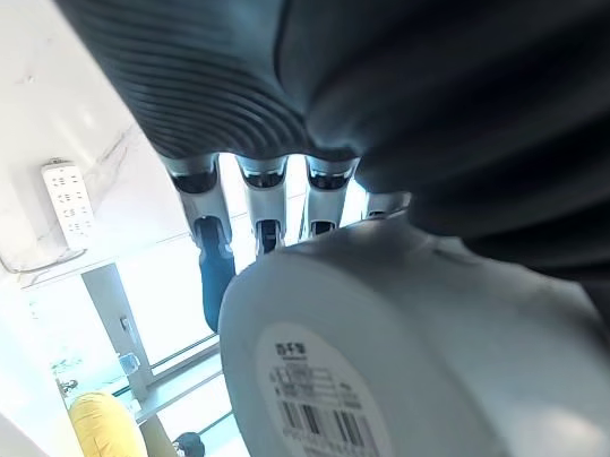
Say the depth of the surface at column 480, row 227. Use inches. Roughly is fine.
2 in, roughly.
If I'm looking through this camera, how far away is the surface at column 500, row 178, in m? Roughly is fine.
I'd say 0.05 m.
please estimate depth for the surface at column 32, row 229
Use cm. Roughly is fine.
Estimated at 79 cm.
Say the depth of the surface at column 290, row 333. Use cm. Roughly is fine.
Approximately 8 cm.
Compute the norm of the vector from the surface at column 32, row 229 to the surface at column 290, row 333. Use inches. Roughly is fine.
About 37 in, straight-line.
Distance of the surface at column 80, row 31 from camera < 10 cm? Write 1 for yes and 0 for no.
1
